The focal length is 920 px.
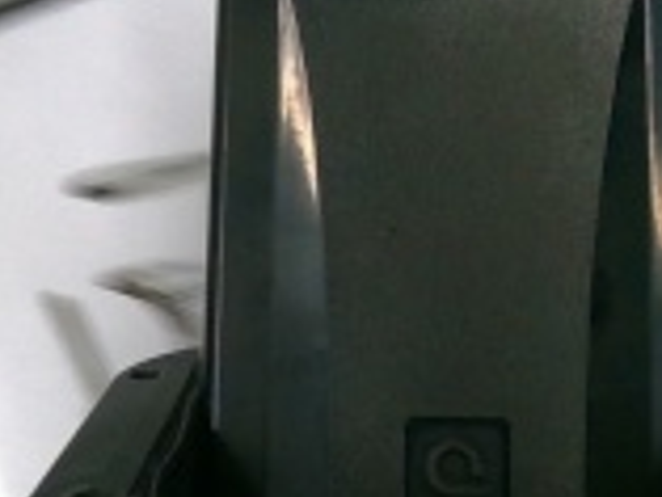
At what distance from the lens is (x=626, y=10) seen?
0.083m

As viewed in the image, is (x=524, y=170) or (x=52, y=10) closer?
(x=524, y=170)

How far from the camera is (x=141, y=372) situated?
0.296 feet

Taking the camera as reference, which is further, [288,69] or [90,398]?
[90,398]

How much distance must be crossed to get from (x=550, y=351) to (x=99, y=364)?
6.2 centimetres

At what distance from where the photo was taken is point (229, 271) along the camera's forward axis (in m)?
0.080

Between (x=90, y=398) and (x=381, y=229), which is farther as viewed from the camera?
(x=90, y=398)

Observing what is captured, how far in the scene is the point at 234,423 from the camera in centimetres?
7.7

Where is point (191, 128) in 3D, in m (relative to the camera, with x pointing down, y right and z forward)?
(-0.015, -0.018, 0.122)

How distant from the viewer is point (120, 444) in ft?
0.238

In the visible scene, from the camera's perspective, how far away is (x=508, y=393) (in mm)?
77

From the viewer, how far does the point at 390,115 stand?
0.082 meters

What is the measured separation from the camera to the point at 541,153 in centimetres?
8.1

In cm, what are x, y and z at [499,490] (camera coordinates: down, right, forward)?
(2.0, 1.4, 7.5)

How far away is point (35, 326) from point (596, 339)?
72mm

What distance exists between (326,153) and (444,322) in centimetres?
1.8

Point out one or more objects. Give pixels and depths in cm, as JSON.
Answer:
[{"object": "black eraser", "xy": [457, 267], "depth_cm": 7.9}]

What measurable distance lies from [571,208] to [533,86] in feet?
0.037
